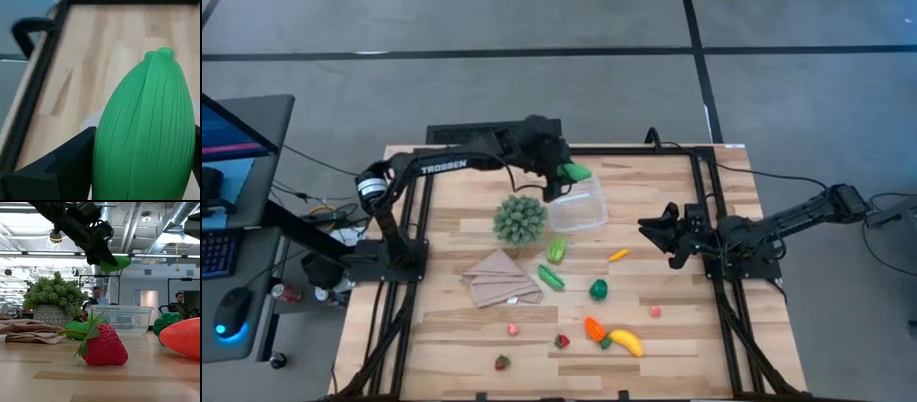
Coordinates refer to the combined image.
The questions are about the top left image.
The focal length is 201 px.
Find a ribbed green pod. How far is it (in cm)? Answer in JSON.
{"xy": [146, 134], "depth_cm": 7.4}
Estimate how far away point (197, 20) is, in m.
0.441
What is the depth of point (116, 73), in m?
0.381
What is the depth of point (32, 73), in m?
0.377
